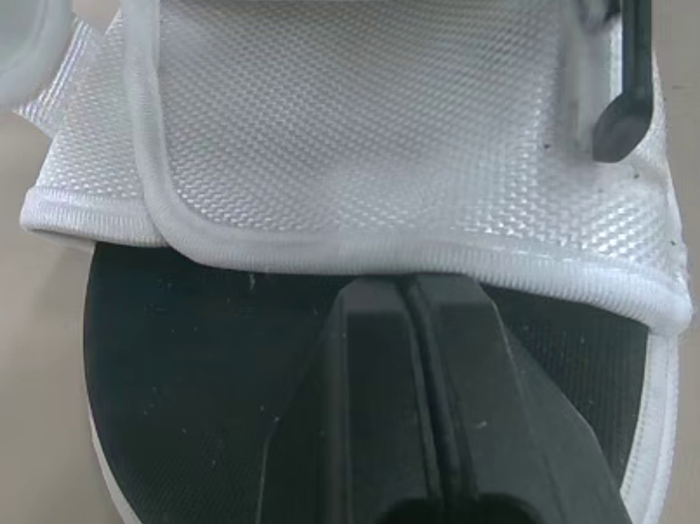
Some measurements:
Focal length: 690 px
Seen from the camera, the point at 492,169 lies at a depth of 10 centimeters.
Comparing the point at 233,344 and the point at 193,11, the more distant object is the point at 193,11.
The point at 471,32 is at a depth of 11 centimeters.
Relative to the camera, the point at 145,490 sits at a depth of 10 centimeters.
From the lens, the point at 419,195 is about 10 centimeters away.
Taking depth into account, the point at 193,11 and the point at 492,169 are 7 centimeters apart.
